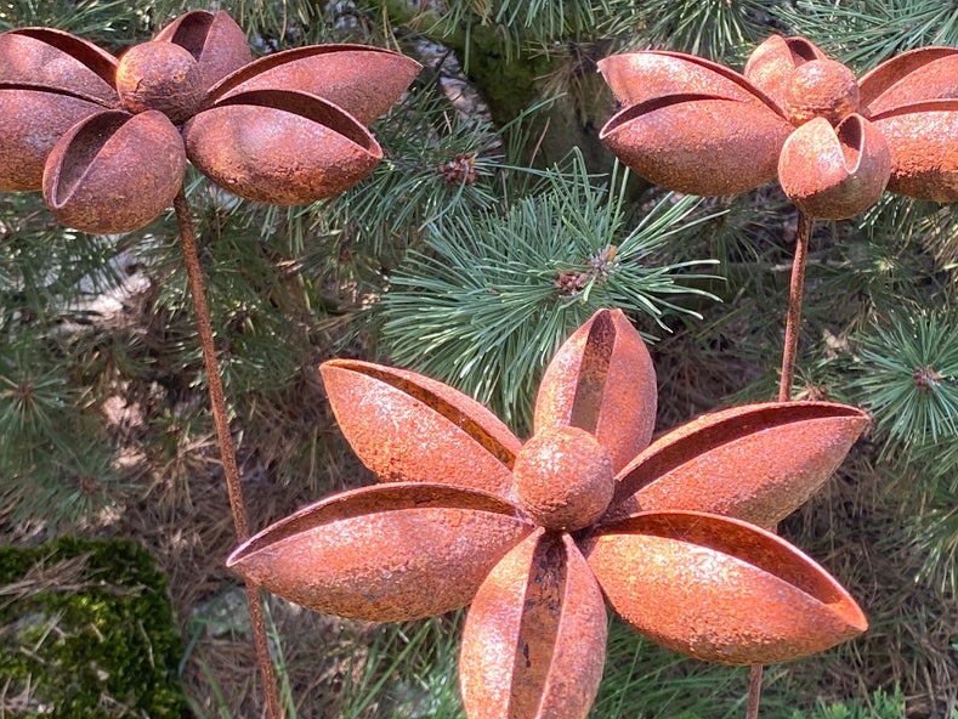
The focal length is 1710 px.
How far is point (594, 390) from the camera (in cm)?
69.6
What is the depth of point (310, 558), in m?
0.62
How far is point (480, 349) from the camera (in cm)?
101.9
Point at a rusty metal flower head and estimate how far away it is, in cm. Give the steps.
Location: (567, 530)
Opposite edges: (254, 534), (852, 600)
Size in pixels = sqrt((852 - 254)**2 + (600 - 534)**2) = 602 px
Actual size ~ 22.2 cm
Depth = focal length * actual size / size in pixels = 1710 * 22.2 / 602 = 63.1 cm
